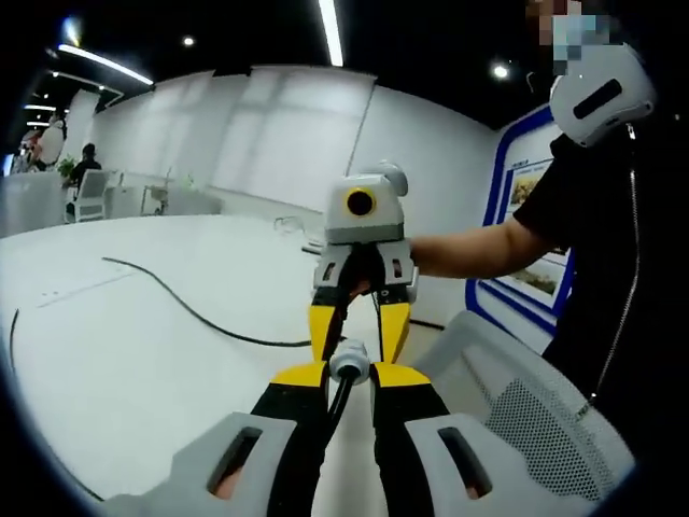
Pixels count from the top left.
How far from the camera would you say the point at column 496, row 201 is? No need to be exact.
188 centimeters
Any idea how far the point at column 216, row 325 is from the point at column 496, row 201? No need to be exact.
242 centimeters
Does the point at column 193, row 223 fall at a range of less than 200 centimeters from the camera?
yep
